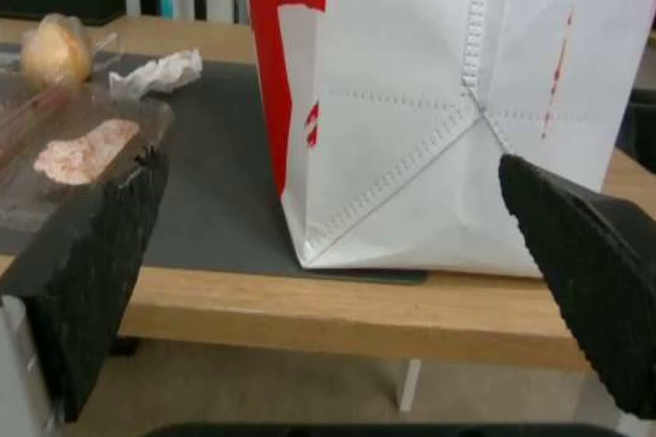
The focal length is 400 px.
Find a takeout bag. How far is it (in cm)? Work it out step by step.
Location: (465, 73)
Endpoints: (259, 73), (635, 73)
Apparent size = 635 − 259 = 376 px
Real size ≈ 24.1 cm
Distance from the camera = focal length × real size / apparent size = 400 × 24.1 / 376 = 25.6 cm
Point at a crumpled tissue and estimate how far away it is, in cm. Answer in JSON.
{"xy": [156, 73], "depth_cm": 49.3}
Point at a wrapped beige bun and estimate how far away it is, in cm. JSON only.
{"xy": [55, 53], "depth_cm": 47.8}
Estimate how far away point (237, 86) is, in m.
0.549
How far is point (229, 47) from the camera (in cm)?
69.2
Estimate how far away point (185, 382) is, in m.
1.098
